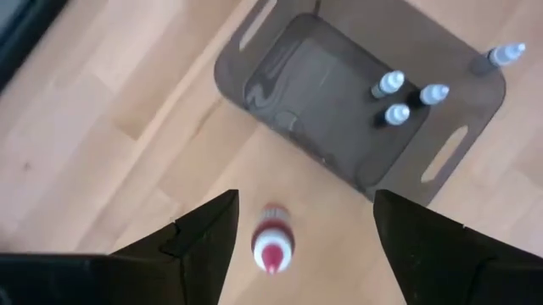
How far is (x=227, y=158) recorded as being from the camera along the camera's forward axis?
0.954 ft

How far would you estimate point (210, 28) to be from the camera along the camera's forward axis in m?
0.286

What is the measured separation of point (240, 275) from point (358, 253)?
12.9 centimetres

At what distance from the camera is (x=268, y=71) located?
0.944 ft

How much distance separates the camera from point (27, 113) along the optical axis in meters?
0.287

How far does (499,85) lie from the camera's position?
28.9 cm

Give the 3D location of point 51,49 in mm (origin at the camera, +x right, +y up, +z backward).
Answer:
(-234, 111, -285)

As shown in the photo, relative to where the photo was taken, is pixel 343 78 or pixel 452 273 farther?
pixel 343 78

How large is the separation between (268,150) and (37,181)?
9.81 inches

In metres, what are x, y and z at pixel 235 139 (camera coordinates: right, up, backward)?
(-0.041, 0.017, -0.290)

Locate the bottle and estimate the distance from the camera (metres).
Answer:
(272, 246), 0.194 metres

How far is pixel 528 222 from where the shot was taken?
0.292 metres

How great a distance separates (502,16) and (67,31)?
45.8cm

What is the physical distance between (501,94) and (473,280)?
0.316 metres

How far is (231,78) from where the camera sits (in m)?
0.288

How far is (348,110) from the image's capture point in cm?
28.9

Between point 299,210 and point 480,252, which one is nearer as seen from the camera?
point 480,252
